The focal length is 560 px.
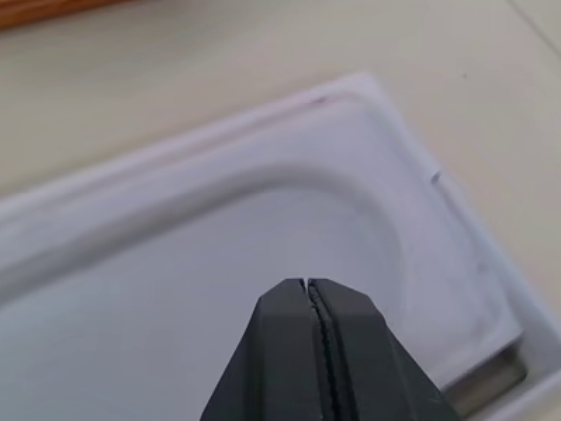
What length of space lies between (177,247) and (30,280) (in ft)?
0.117

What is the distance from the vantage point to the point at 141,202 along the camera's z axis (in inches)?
5.59

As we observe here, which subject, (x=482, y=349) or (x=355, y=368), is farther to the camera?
(x=482, y=349)

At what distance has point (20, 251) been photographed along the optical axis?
0.413ft

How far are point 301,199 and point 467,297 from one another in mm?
52

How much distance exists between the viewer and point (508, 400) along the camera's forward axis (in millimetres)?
141

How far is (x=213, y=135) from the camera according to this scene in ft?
0.531

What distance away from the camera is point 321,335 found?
0.245 feet

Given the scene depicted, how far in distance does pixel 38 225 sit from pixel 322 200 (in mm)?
75

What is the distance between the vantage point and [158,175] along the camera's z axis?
14.9 centimetres

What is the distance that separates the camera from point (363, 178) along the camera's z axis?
0.533 feet

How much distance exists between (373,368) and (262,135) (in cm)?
10.7

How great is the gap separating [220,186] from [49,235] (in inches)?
1.79

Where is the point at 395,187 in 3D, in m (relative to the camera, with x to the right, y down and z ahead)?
(0.033, -0.006, 0.163)

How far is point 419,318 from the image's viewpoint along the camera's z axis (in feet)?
0.463

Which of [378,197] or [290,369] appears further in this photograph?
[378,197]

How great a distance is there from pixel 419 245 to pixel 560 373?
0.051 m

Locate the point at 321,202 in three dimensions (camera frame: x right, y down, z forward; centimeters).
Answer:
(1.1, -0.2, 15.7)

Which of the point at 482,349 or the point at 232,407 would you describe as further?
the point at 482,349

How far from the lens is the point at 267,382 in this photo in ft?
0.209

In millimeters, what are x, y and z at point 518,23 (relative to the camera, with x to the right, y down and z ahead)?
(105, -82, 257)
